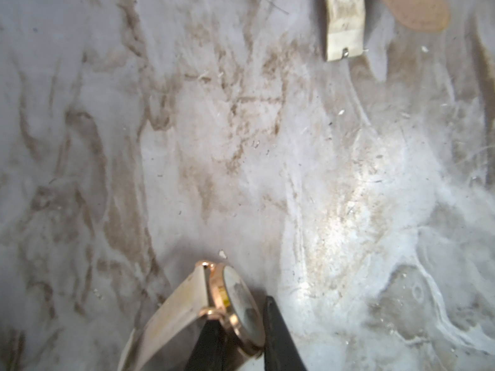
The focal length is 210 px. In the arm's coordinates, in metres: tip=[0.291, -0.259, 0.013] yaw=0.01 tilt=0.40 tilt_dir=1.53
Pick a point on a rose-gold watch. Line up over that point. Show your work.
Rose-gold watch: pixel (236, 307)
Going straight down, the gripper lands at: (241, 309)
Error right in the picture ~ -0.002 m
Error up in the picture ~ 0.014 m
Picture right, in the arm's axes = (cos(yaw), sin(yaw)) = (cos(0.01), sin(0.01)) = (1.000, 0.010)
Picture up, in the arm's axes = (-sin(yaw), cos(yaw)) = (-0.010, 1.000)
Move = error right * picture right + error up * picture up = -0.002 * (1.000, 0.010) + 0.014 * (-0.010, 1.000) = (-0.002, 0.014) m
Target = tip + move = (0.291, -0.259) + (-0.002, 0.014) = (0.289, -0.245) m
Length of the move = sqrt((-0.002)**2 + 0.014**2) = 0.014 m
Already lined up (within 0.02 m)? 0.014 < 0.02, so yes
